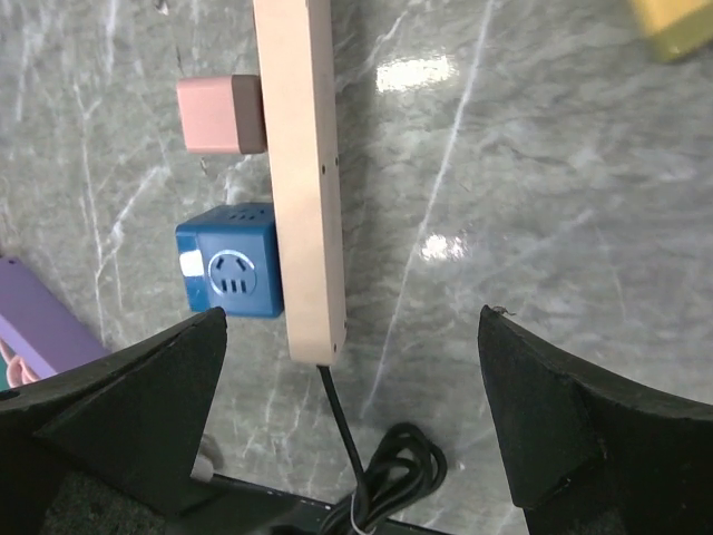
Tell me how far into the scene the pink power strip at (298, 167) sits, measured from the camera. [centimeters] 23.5
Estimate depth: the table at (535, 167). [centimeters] 23.7
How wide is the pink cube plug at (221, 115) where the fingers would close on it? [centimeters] 4.3
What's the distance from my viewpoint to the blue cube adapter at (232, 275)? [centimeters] 26.2
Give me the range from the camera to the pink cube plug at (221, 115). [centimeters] 23.2
